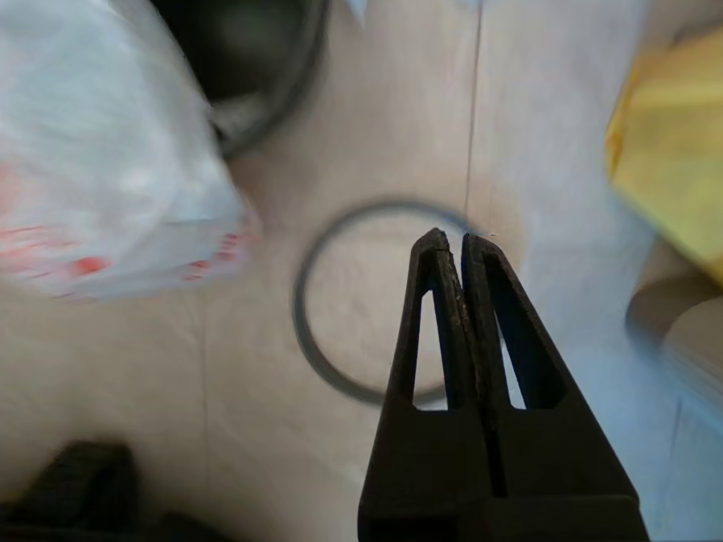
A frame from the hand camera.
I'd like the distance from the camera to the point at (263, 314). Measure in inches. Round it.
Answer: The depth is 25 in.
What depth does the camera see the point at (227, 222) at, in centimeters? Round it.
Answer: Looks like 34 cm.
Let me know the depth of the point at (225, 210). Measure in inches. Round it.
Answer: Maybe 13 in.
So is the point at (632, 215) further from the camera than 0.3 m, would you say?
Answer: yep
